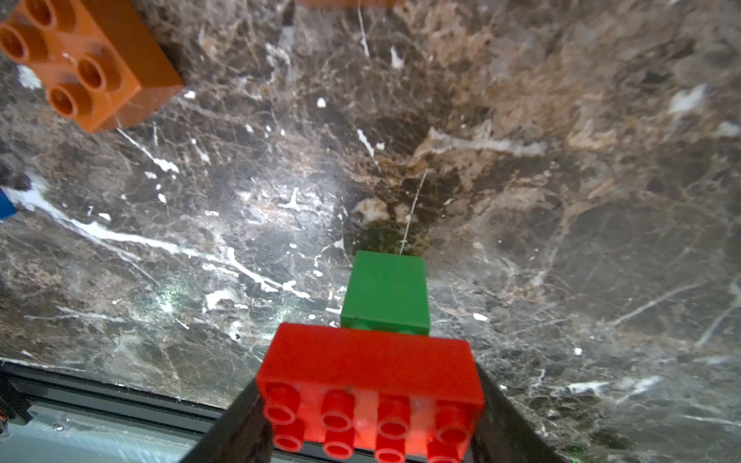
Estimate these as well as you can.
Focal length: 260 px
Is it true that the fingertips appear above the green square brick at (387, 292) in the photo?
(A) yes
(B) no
B

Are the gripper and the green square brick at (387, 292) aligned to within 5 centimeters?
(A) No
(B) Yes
B

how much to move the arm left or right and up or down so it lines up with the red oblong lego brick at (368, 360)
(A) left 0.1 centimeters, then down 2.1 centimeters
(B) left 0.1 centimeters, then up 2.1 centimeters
B

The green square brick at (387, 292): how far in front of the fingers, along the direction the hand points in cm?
1.7 centimeters

